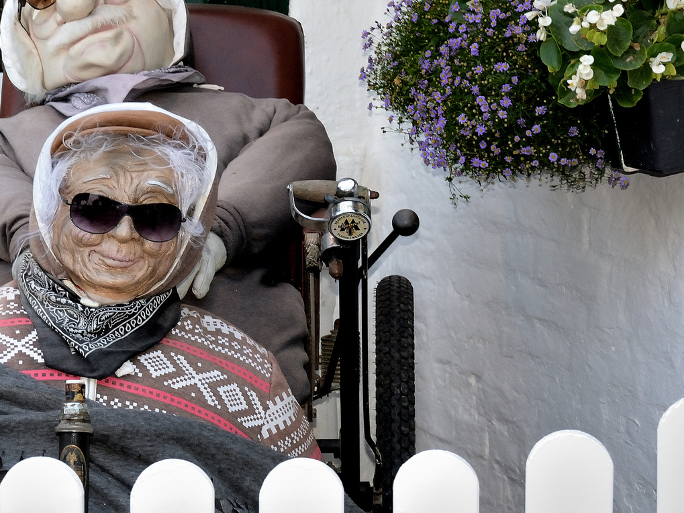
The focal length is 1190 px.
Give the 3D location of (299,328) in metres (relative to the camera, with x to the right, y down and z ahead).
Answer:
(-0.09, 0.16, 2.63)

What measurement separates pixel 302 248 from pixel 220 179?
0.82 feet

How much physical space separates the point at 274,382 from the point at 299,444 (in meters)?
0.12

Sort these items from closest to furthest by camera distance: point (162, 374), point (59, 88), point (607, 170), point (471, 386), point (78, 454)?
1. point (78, 454)
2. point (162, 374)
3. point (607, 170)
4. point (59, 88)
5. point (471, 386)

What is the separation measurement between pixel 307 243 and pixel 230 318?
11.3 inches

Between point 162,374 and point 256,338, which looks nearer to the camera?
point 162,374

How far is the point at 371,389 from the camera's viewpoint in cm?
408

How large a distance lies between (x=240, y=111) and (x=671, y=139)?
123cm

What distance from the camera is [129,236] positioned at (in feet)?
6.83

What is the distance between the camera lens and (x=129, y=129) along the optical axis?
7.05 ft

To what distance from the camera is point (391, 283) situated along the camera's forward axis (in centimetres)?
282

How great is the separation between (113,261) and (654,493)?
4.27 feet

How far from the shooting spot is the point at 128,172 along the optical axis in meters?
2.12

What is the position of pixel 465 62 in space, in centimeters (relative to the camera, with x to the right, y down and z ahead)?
(24, -38, 236)

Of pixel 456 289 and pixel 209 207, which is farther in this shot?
pixel 456 289

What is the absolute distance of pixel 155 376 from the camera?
210 cm

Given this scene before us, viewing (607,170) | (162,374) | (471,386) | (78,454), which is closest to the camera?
(78,454)

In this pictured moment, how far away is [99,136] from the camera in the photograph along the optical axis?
6.98 feet

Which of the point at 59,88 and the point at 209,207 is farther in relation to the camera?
the point at 59,88

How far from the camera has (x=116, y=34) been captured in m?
2.90

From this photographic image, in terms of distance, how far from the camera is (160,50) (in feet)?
9.93

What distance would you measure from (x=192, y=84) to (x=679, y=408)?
188 centimetres

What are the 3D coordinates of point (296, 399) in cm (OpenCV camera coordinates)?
(-10, 30, 250)
